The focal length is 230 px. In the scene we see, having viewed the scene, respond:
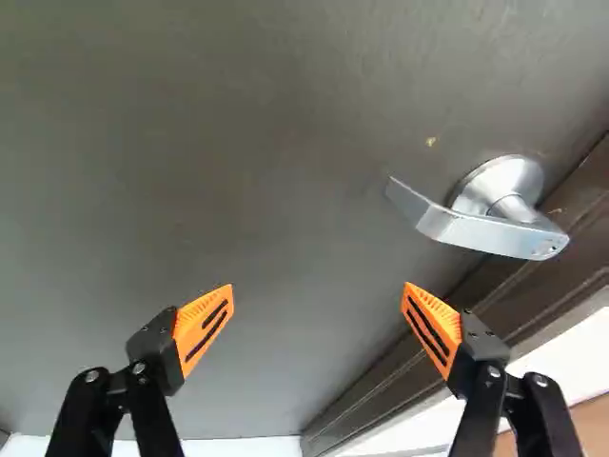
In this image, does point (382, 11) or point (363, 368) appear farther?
point (363, 368)

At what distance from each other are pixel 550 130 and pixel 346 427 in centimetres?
63.3

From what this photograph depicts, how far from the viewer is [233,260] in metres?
0.236

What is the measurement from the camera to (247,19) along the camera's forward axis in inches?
5.03

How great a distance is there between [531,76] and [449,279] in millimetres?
218

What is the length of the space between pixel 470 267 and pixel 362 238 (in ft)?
0.519

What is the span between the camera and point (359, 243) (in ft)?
0.779

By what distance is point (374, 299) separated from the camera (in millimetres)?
301

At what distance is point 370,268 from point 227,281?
16.4cm

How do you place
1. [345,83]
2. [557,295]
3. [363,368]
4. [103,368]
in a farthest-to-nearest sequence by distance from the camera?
[363,368] > [557,295] > [345,83] > [103,368]

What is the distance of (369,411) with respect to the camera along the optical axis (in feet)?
1.469

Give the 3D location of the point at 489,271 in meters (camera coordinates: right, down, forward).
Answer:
(0.212, 0.038, 0.266)

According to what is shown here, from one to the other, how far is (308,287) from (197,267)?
0.410 ft

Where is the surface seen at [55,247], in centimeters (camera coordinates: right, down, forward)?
(-24.3, 0.7, 20.6)

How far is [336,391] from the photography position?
496 mm

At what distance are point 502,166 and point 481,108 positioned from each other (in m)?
0.056

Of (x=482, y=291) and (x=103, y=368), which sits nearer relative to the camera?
(x=103, y=368)

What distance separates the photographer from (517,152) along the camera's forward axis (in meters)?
0.191

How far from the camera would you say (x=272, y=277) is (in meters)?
0.256

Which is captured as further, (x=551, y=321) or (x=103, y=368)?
(x=551, y=321)

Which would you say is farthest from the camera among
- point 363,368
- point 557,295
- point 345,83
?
point 363,368

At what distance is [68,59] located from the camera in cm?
13.0

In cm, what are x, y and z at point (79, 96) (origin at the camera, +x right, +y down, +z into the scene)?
(-15.3, -9.4, 14.2)
